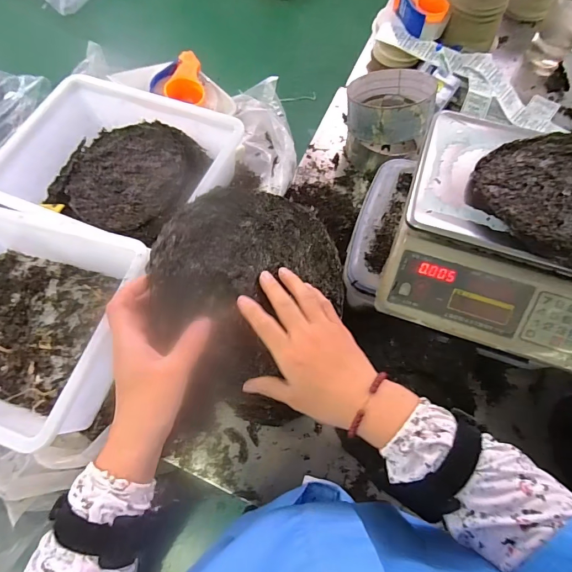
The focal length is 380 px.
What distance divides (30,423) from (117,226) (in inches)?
12.30

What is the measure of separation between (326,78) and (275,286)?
79.16 inches

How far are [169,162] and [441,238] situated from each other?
458 millimetres

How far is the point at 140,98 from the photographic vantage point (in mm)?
669

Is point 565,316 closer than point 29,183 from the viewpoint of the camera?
Yes

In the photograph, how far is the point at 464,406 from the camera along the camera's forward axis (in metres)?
0.706

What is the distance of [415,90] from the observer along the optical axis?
35.49 inches

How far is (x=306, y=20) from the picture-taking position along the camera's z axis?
7.672ft

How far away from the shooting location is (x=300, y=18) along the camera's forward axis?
2.345m

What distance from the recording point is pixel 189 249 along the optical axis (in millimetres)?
372

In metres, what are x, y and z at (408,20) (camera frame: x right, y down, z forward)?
(0.325, -0.708, 1.026)

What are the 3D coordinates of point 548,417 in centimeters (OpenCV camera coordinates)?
(48.2, 24.1, 70.3)

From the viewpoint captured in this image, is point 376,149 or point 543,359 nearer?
point 543,359

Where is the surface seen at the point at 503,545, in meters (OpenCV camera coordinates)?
(0.154, 0.184, 0.270)

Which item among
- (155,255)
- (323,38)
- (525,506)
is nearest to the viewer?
(525,506)

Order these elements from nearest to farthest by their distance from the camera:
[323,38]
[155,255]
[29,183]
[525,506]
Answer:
[525,506], [155,255], [29,183], [323,38]

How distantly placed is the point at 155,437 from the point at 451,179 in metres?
0.516

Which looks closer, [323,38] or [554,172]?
[554,172]

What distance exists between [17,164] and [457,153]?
0.732 m

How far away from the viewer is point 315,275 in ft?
1.382

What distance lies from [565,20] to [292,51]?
148.2 centimetres

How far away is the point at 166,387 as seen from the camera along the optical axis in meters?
0.312

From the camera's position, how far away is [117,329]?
31.6 centimetres
